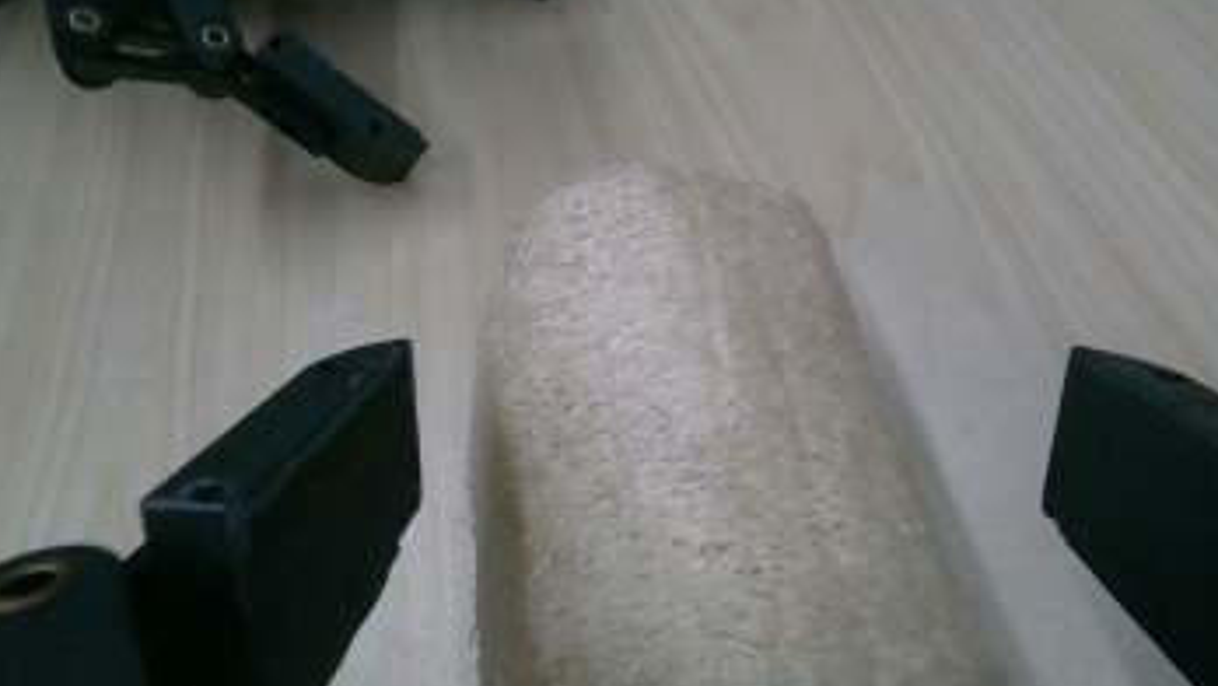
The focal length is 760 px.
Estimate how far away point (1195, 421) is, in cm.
7.3
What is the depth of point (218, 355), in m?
0.178
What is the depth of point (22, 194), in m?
0.220
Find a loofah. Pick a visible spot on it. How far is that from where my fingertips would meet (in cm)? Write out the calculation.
Where the fingertips would meet: pixel (717, 366), depth: about 11.2 cm
Loofah: pixel (722, 600), depth: about 7.8 cm
Ahead = object depth - fingertip depth = 7.8 - 11.2 = -3.4 cm
Right of the fingertips: about -0.2 cm
Down from the fingertips: about 2.2 cm
Total distance = sqrt(ahead^2 + right^2 + down^2) = sqrt((-3.4)^2 + (-0.2)^2 + 2.2^2) = 4.1 cm
